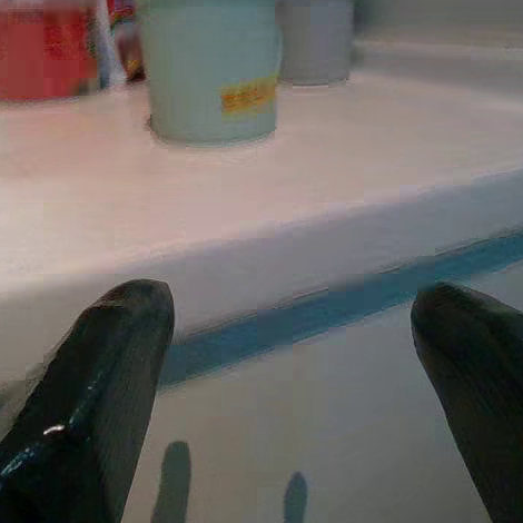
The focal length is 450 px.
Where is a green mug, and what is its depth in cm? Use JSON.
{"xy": [211, 63], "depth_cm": 24.2}
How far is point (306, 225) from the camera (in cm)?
17.4
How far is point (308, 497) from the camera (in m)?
0.292
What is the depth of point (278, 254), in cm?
17.4
